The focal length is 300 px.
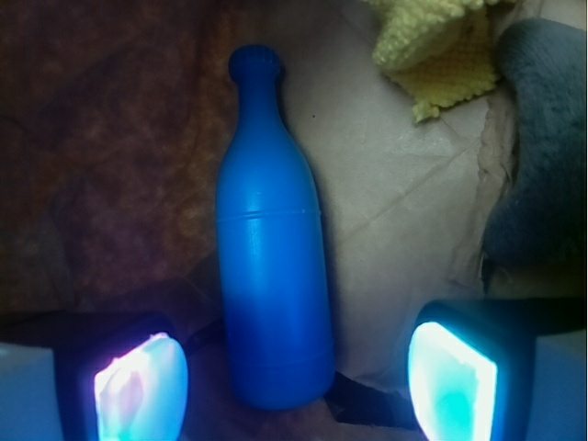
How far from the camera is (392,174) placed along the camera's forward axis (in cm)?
9.0

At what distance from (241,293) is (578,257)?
0.09 metres

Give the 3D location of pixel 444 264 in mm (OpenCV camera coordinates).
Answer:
(48, 11, 86)

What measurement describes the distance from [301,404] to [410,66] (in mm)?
99

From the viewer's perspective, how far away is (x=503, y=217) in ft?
0.25

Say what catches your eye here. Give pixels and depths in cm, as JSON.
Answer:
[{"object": "unlabelled blue bottle", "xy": [272, 257], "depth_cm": 8.7}, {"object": "yellow cloth", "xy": [431, 45], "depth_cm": 6.7}]

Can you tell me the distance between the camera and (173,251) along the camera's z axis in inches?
4.21

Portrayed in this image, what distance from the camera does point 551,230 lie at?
68 millimetres

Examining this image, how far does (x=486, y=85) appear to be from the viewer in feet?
0.24

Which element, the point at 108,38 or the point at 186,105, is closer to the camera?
the point at 108,38

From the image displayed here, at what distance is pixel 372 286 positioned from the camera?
0.10 meters

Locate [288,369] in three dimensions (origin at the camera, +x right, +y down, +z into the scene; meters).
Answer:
(0.003, 0.042, 0.087)

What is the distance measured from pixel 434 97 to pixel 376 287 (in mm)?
58

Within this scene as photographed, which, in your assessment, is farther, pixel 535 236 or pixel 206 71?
pixel 206 71

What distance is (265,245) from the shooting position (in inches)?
3.42

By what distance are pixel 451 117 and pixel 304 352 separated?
3.07 inches

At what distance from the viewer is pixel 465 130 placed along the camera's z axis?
0.258ft

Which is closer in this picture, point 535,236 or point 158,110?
point 535,236
